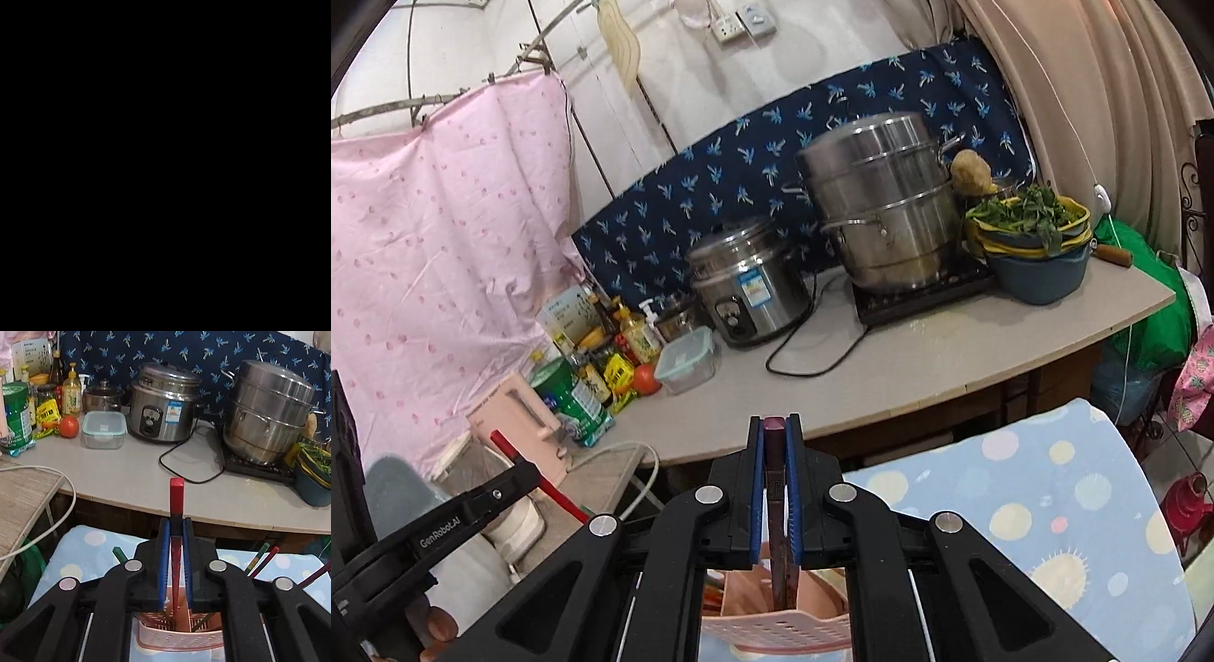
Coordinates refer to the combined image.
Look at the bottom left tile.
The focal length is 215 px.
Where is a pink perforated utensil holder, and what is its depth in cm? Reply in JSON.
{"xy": [179, 637], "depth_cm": 20.0}
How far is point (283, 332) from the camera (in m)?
0.807
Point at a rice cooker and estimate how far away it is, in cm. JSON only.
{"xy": [164, 409], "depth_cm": 66.4}
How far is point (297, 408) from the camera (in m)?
0.546
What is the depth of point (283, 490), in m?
0.671
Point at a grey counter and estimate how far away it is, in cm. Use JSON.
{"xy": [123, 472], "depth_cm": 58.3}
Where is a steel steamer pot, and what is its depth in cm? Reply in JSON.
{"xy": [270, 412], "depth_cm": 57.2}
